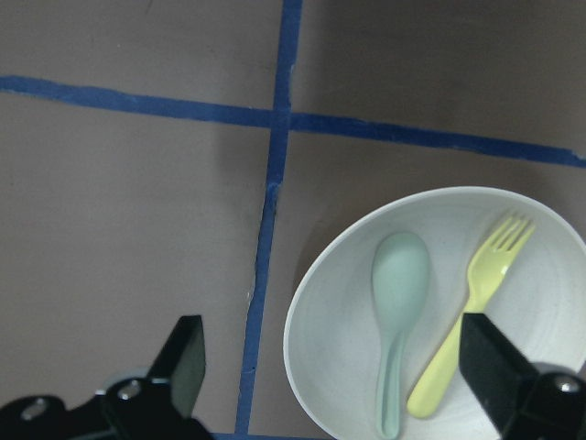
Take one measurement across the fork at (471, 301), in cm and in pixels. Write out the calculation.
Actual span ≈ 15.5 cm
Endpoints: (410, 414), (519, 215)
Span in pixels = sqrt((519 - 410)^2 + (414 - 215)^2) = 227 px
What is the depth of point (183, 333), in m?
0.127
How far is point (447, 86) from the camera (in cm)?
23.4
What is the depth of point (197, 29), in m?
0.215
